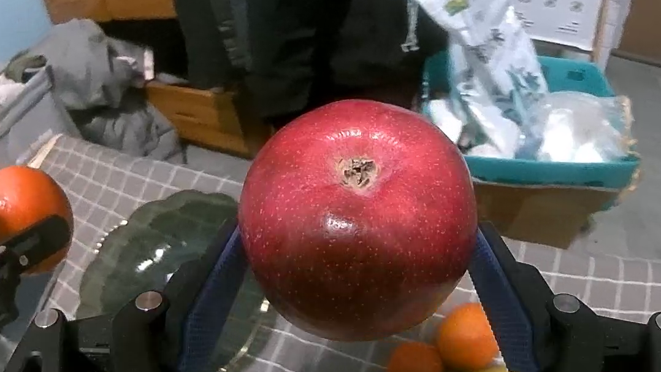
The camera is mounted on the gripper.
1. Applying a synthetic depth-of-field filter focused right near the lens, which would lose less detail, the red apple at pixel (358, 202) or the orange at pixel (416, 366)?
the red apple
2. Would shoving the teal bin at pixel (565, 75) leftward bring it closer to the middle of the picture?
yes
3. With focus locked on the red apple, does the orange at pixel (416, 366) sit in front of the focus or behind the focus?
behind the focus
4. Turn the image a quarter turn counterclockwise. Which of the orange at pixel (416, 366) or the red apple would then be further right?
the orange
